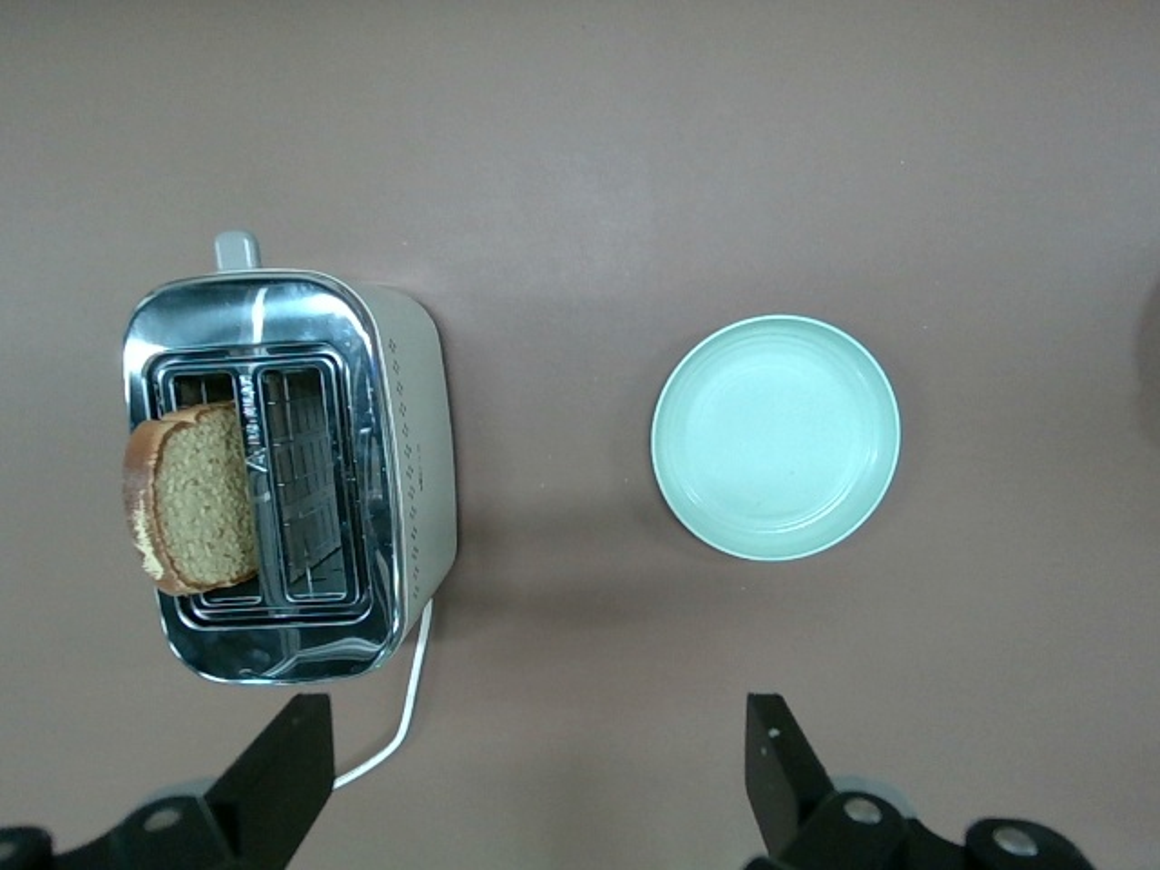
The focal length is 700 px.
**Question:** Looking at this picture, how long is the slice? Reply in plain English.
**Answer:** Looks like 10 cm.

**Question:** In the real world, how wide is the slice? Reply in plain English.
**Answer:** 7 cm, roughly.

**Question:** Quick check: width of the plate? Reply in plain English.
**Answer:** I'd say 20 cm.

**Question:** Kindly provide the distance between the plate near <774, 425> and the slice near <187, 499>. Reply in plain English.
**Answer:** Somewhere around 42 cm.

